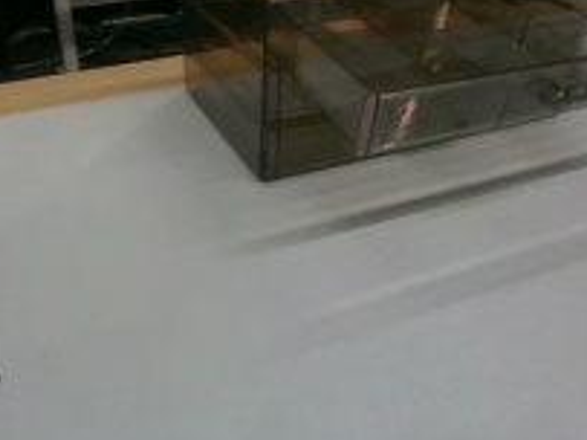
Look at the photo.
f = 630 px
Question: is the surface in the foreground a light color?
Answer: yes, it's pale grey

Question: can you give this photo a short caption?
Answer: a smoky clear drawer box sitting on a pale tabletop with a wooden edge.

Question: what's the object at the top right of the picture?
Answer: it's a dark see-through plastic organizer with a drawer pulled out.

Question: So how far away from us is the spot at pixel <111, 18> in this picture?
Answer: 213.0 cm.

Question: Say whether the spot at pixel <374, 146> sits closer to the lens than the spot at pixel <461, 163> does. Return a boolean.
Answer: True

Question: how far away is the spot at pixel <33, 285> from the drawer at <527, 91>
Answer: 24.8 cm.

